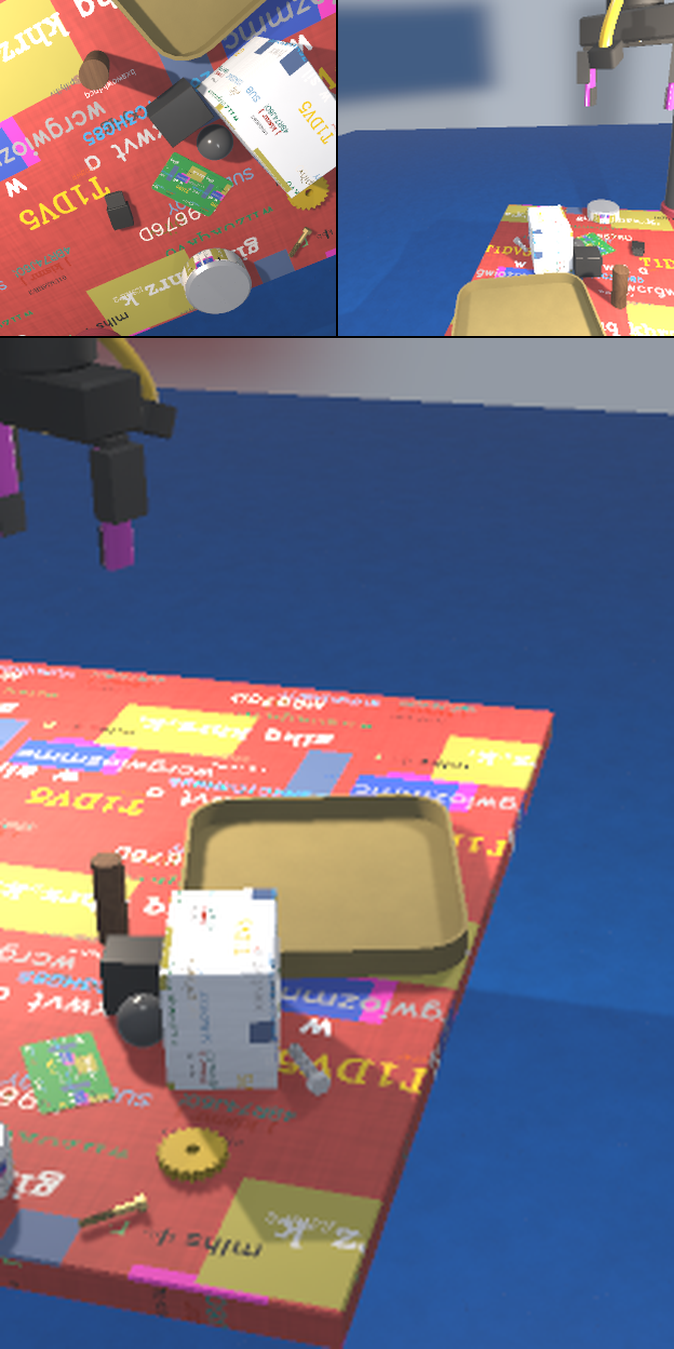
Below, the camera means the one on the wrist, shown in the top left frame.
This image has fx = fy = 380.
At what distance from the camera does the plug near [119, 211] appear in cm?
45.0 cm or so.
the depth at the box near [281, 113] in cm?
Looks like 33.5 cm.
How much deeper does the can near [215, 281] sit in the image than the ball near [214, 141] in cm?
The can near [215, 281] is farther by 7.8 cm.
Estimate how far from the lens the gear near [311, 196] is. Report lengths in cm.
Around 48.1 cm.
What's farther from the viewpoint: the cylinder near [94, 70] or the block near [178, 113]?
My answer is the block.
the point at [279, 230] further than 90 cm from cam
No
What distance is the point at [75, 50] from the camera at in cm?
That's 38.2 cm.
